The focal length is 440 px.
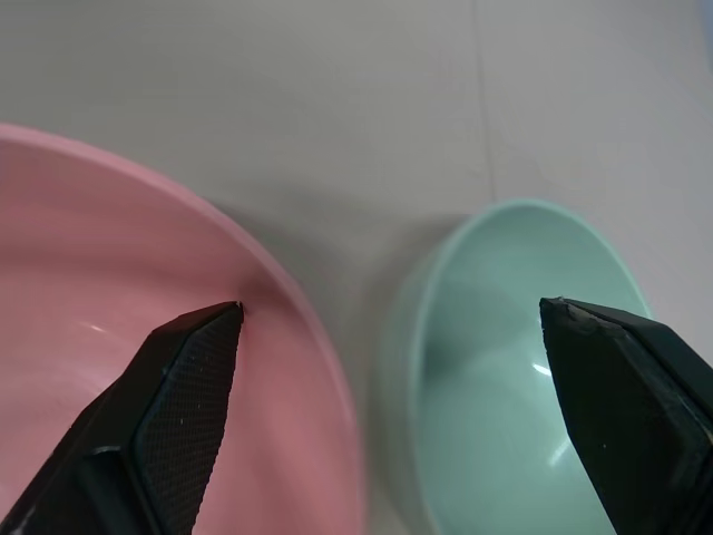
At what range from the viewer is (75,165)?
85 mm

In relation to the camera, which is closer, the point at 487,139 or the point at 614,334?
the point at 614,334

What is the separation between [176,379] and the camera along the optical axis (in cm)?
6.6

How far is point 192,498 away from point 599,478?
70mm

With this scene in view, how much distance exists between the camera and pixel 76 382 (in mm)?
110

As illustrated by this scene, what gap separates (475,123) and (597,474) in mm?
196

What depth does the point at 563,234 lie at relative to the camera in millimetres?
173

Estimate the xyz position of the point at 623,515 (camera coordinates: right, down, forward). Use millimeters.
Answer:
(44, 40, 70)

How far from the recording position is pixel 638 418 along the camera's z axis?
0.064m

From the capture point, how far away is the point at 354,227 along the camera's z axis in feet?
0.565

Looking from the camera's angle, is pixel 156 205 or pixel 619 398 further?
pixel 156 205

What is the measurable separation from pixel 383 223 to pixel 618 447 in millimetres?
124

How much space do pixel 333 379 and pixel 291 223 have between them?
68mm

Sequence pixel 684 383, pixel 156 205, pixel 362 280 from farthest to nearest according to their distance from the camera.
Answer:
pixel 362 280
pixel 156 205
pixel 684 383

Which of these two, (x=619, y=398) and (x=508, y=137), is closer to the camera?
(x=619, y=398)

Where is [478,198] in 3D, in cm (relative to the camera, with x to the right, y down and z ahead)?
(6.4, -3.4, 22.1)

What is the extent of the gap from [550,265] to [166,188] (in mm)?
142

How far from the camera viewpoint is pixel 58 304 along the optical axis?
0.108m

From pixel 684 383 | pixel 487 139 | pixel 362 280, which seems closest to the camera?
pixel 684 383

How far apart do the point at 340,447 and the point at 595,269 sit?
13.4 centimetres

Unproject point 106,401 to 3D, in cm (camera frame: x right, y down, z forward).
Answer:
(-3.5, 1.9, 6.3)

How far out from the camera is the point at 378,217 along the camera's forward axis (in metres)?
0.180

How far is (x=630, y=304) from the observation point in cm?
18.0
